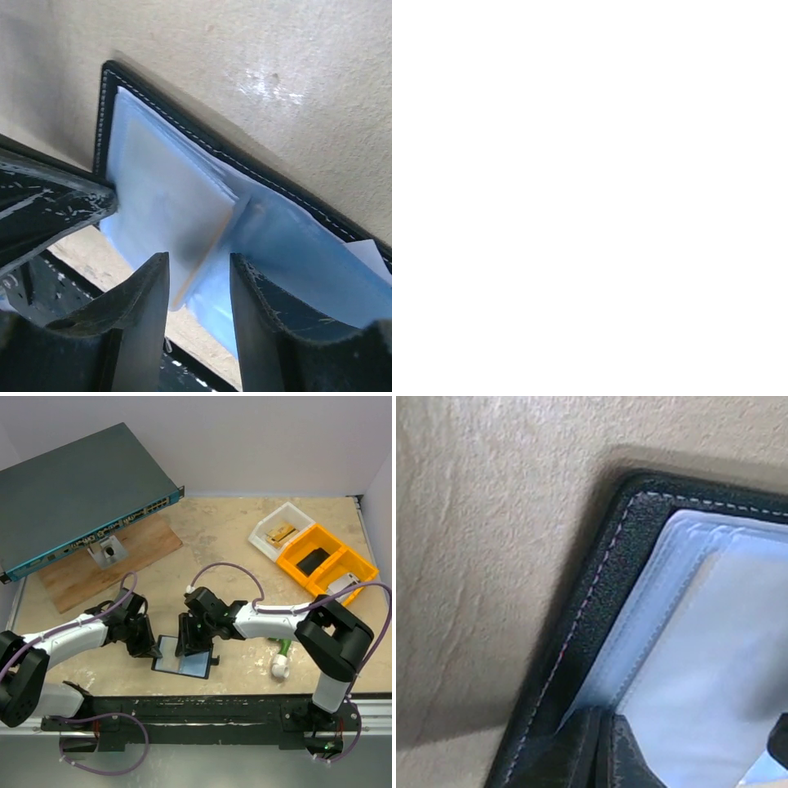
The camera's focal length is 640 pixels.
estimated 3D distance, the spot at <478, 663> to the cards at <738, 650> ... 2.4in
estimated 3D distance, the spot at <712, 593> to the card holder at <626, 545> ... 1.0in
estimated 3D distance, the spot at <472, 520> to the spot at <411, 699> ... 1.6in
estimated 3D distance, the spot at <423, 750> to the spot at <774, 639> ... 3.3in
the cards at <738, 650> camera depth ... 5.9in
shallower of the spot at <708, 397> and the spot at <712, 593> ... the spot at <708, 397>
